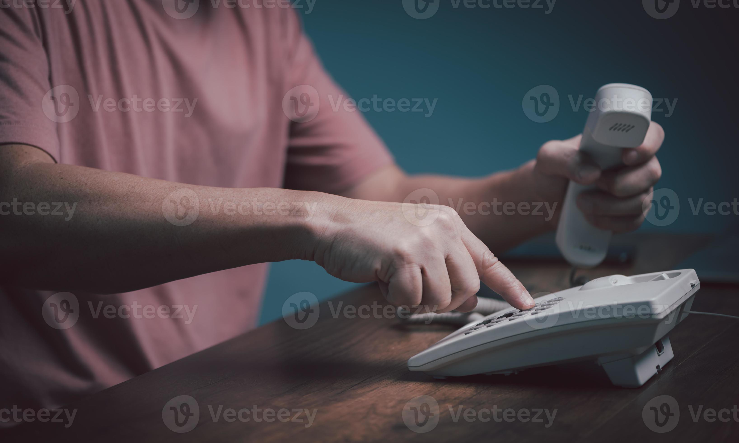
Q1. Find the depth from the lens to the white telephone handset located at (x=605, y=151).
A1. 0.758 m

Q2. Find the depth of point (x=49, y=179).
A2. 0.659 m

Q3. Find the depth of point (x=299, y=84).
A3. 1.132 m

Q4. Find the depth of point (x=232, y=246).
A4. 0.642 m

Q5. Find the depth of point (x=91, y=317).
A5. 0.858 m

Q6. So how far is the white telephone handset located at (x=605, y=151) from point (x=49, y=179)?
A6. 0.554 m

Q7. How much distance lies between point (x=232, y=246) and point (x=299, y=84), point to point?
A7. 0.545 m

